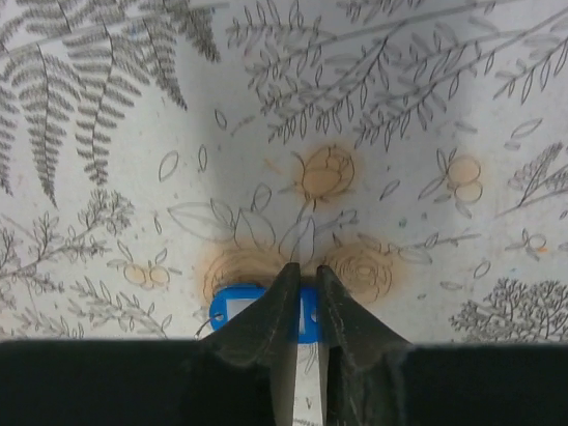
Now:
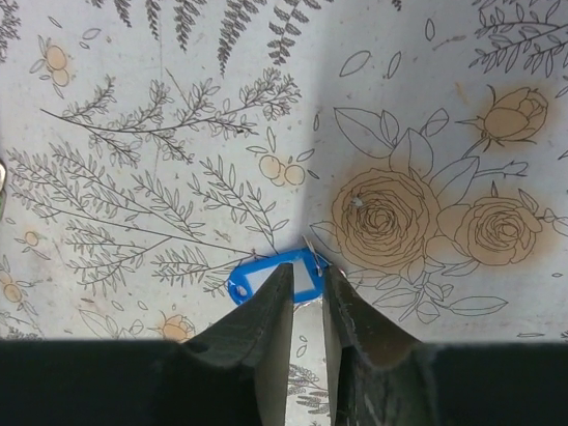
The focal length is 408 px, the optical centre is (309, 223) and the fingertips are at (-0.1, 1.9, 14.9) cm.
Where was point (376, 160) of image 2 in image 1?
[224, 243]
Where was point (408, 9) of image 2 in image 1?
[194, 106]
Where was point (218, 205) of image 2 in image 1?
[104, 320]
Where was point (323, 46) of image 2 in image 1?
[134, 158]
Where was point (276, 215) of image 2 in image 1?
[159, 314]
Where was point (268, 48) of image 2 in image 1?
[86, 172]
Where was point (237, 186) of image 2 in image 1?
[114, 299]
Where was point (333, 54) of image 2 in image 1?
[145, 163]
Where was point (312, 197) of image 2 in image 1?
[183, 290]
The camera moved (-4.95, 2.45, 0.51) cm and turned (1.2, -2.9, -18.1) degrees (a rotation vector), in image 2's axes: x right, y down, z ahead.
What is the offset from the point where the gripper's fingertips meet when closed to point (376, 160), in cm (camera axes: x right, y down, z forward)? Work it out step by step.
Same point in image 1: (224, 243)
Lens distortion: small
With the camera's turn undone = (224, 243) rotated by (-1.2, 2.9, 18.1) degrees = (242, 227)
Parallax in x = 242 - 376 = -134 px
Pixels from centre = 242 - 309 = -67 px
Depth = (focal length · move right - pixels from centre · move ahead) / parallax = (408 · (-4.95) - (-67) · 0.51) / (-134) = (-2019.6 - (-34.17)) / (-134) = -1985.43 / (-134) = 14.8 cm
Right of the camera = (x - centre x) · depth / focal length = (376 - 309) · 14.8 / 408 = 2.4 cm
Down from the camera = (y - centre y) · depth / focal length = (160 - 223) · 14.8 / 408 = -2.3 cm
From the fingertips = (right, down, depth) - fingertips = (2.4, -2.3, 14.8) - (-0.1, 1.9, 14.9) = (2.5, -4.2, -0.1) cm
Between the fingers? no
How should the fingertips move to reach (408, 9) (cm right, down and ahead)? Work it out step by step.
Same point in image 1: (194, 106)
Lens distortion: small
With the camera's turn undone = (194, 106) rotated by (-1.2, 2.9, 18.1) degrees = (256, 90)
Parallax in x = 256 - 408 = -152 px
Pixels from centre = 256 - 309 = -53 px
Depth = (focal length · move right - pixels from centre · move ahead) / parallax = (408 · (-4.95) - (-53) · 0.51) / (-152) = (-2019.6 - (-27.03)) / (-152) = -1992.57 / (-152) = 13.1 cm
Right of the camera = (x - centre x) · depth / focal length = (408 - 309) · 13.1 / 408 = 3.2 cm
Down from the camera = (y - centre y) · depth / focal length = (9 - 223) · 13.1 / 408 = -6.9 cm
From the fingertips = (right, down, depth) - fingertips = (3.2, -6.9, 13.1) - (-0.1, 1.9, 14.9) = (3.3, -8.8, -1.8) cm
Between the fingers? no
